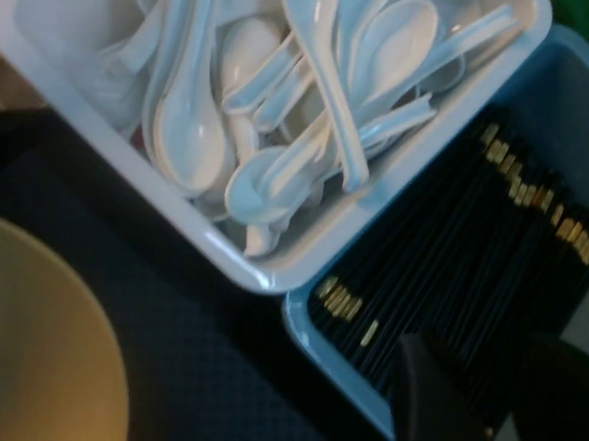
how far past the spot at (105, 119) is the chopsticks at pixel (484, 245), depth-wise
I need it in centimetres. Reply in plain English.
Roughly 13 cm.

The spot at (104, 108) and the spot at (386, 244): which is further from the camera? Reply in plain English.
The spot at (386, 244) is further away.

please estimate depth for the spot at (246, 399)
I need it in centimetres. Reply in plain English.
Looks like 37 cm.

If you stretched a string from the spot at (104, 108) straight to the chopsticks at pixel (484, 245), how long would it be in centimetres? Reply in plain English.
They're about 30 cm apart.

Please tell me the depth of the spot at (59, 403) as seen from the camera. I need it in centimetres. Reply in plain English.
Looks like 32 cm.

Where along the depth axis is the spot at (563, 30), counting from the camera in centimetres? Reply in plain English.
Approximately 40 cm.

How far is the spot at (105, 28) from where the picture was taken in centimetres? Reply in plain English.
About 34 cm from the camera.

